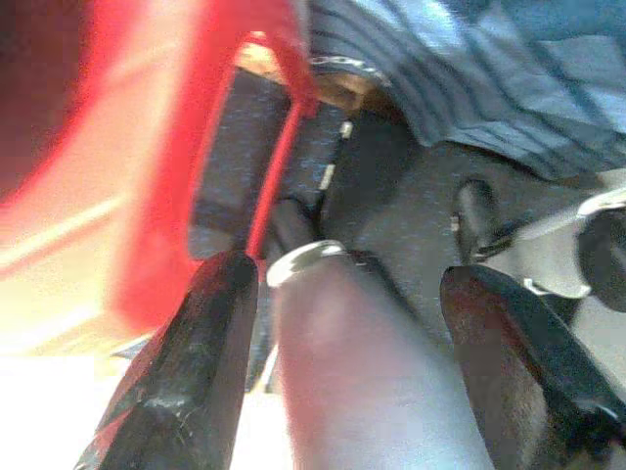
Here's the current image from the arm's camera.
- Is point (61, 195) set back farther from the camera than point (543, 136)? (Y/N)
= N
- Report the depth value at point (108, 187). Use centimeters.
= 15.9
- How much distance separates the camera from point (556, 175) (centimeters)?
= 55.8
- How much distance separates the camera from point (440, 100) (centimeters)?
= 44.7
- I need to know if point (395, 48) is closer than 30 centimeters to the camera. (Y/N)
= N
